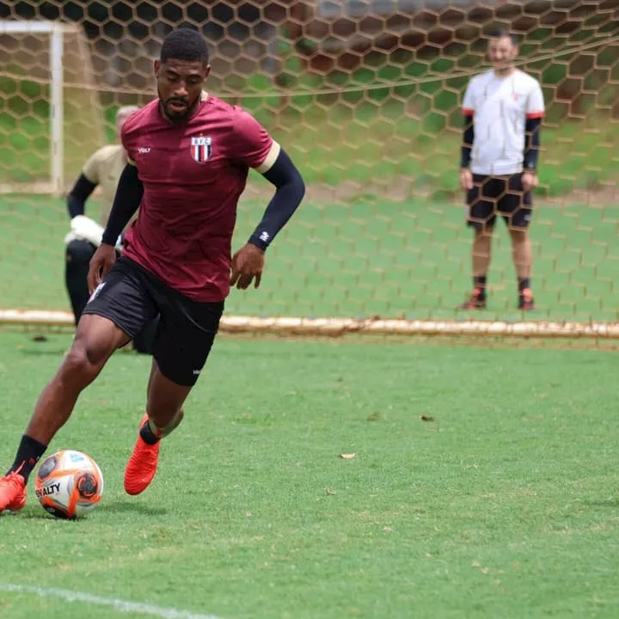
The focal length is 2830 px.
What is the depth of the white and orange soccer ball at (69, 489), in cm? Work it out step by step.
Opposite edges: (70, 449), (70, 519)
Physical size ≈ 28.3 cm
Apparent size = 519 − 449 = 70 px
Depth = focal length × physical size ÷ apparent size = 2830 × 28.3 ÷ 70 = 1144.1 cm
